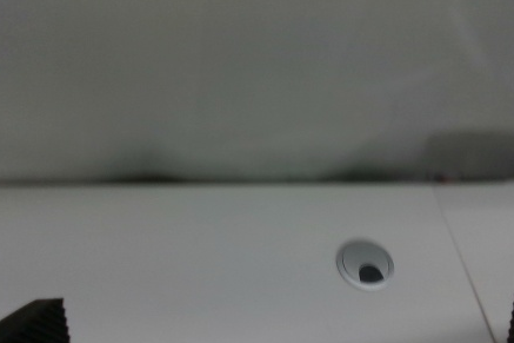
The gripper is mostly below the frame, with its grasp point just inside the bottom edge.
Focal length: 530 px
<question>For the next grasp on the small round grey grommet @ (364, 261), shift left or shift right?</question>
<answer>Right for the small round grey grommet @ (364, 261).</answer>
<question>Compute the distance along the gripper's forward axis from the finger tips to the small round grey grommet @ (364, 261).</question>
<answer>Roughly 14 in.</answer>
